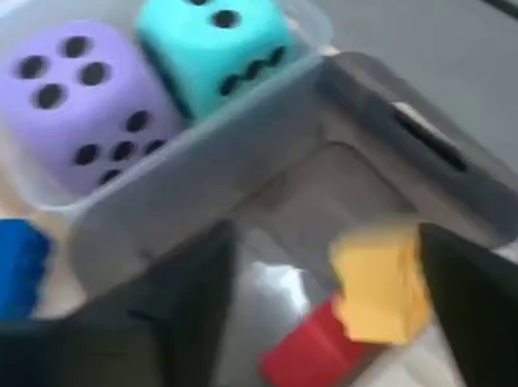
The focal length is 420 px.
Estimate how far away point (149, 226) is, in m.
0.236
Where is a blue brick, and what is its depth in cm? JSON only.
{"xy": [18, 247], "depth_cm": 23.6}
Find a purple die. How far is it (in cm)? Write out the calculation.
Location: (83, 105)
Opposite edges: (20, 142), (144, 58)
Span in pixels = √((144 − 20)² + (142 − 58)²) = 150 px
Physical span ≈ 7.9 cm
Depth = focal length × physical span / span in pixels = 420 × 7.9 / 150 = 22.1 cm
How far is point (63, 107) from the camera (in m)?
0.218
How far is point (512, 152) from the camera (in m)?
1.339
